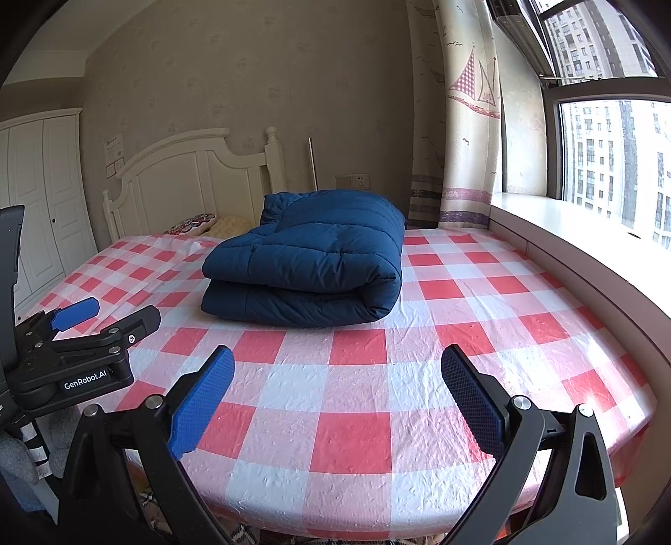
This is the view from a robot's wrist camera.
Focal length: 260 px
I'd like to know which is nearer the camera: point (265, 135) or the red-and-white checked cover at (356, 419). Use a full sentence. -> Of point (265, 135) and the red-and-white checked cover at (356, 419), the one in front from the camera's view is the red-and-white checked cover at (356, 419).
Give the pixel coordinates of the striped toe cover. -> I can't spot any striped toe cover.
